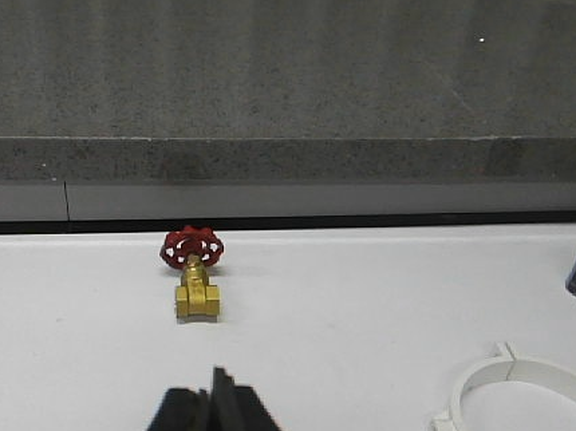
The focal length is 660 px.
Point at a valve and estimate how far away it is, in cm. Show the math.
Location: (193, 249)
Edge pixels: (187, 316), (193, 228)
Size in the image = √((193 - 187)² + (316 - 228)²) = 88 px
Actual size ≈ 7.3 cm
Depth = focal length · actual size / size in the image = 660 · 7.3 / 88 = 54.8 cm
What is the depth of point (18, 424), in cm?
42.7
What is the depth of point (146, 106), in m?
0.581
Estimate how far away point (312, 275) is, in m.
0.561
